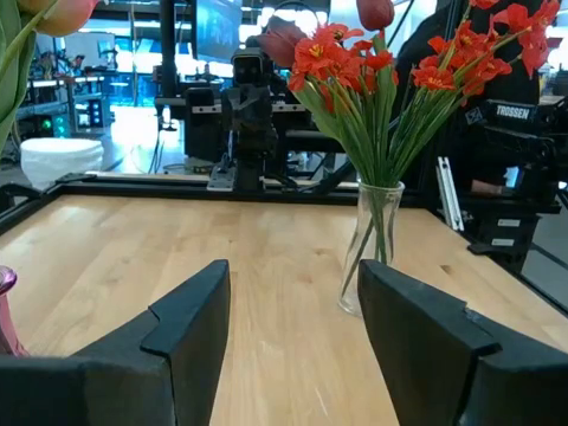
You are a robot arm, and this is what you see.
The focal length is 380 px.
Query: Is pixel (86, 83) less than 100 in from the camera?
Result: No.
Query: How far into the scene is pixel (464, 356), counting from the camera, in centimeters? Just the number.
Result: 6.2
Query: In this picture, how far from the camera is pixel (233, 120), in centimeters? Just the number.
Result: 56.0
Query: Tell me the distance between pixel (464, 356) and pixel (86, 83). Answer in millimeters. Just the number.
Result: 4578
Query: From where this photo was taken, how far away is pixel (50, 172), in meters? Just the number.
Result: 2.392
